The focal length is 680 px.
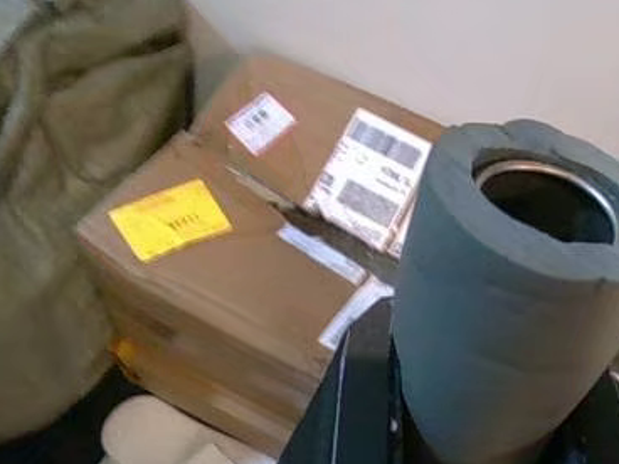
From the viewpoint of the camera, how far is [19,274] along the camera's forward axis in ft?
2.147

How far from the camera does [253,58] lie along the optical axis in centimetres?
76.7

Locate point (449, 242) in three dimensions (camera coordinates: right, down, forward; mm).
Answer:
(13, 1, 60)

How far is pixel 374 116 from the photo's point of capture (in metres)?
0.730

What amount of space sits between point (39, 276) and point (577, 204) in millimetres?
660

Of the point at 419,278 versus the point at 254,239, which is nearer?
the point at 419,278

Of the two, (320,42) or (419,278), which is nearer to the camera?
(419,278)

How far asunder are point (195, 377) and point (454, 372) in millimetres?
702

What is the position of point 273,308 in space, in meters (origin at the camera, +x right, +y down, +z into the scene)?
(-0.031, 0.070, 0.618)

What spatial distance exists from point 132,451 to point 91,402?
0.085m

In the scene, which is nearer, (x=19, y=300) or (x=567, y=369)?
(x=567, y=369)

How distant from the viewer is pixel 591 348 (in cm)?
6.1

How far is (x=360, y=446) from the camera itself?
6.8cm

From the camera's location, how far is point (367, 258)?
0.689 m

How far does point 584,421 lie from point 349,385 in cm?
2.6

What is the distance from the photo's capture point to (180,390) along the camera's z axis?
797 millimetres

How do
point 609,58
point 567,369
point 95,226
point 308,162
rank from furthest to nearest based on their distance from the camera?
point 308,162 → point 95,226 → point 609,58 → point 567,369

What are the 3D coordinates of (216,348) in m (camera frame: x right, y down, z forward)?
(-0.085, 0.110, 0.642)

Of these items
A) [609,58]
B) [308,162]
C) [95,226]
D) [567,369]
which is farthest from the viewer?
[308,162]

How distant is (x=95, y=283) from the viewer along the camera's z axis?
703mm

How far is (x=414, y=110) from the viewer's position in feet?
2.380

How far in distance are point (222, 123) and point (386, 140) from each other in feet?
0.569

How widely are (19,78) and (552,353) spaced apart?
0.620m
